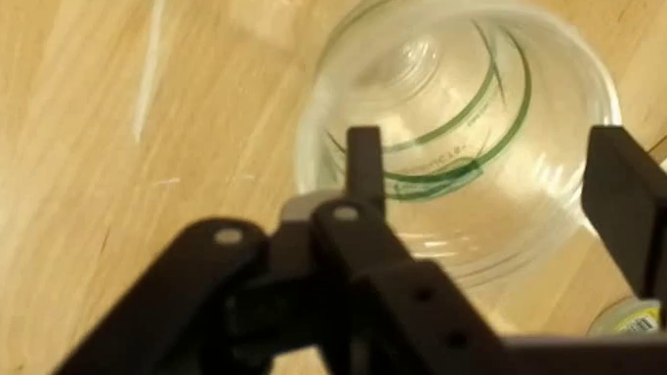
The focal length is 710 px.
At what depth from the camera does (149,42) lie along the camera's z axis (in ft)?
0.910

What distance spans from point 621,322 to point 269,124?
0.258m

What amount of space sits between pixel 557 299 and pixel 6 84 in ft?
1.018

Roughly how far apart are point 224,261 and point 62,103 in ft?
0.632

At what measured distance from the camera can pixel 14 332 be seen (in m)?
0.325

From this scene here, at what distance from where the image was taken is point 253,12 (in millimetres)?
282

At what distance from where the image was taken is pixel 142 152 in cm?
30.0

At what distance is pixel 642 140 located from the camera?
37.5 centimetres

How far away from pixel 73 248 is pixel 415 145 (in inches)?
6.01

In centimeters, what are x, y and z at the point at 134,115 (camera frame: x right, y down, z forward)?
(-7.9, -2.9, 29.0)

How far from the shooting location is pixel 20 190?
0.294 metres

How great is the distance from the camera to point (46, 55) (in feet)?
0.885

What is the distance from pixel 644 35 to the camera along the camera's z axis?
34.1cm

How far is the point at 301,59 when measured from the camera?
0.975 feet

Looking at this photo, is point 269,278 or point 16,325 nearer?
point 269,278

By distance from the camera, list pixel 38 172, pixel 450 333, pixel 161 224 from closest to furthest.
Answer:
pixel 450 333, pixel 38 172, pixel 161 224

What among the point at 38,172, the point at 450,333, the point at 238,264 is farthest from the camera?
the point at 38,172

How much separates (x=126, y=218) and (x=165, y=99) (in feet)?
0.187

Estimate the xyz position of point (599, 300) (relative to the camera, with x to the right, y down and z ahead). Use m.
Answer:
(0.161, 0.068, 0.429)

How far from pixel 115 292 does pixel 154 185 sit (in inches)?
2.22

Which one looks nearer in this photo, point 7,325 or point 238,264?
point 238,264

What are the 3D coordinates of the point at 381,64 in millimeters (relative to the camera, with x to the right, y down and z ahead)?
(21, -53, 306)
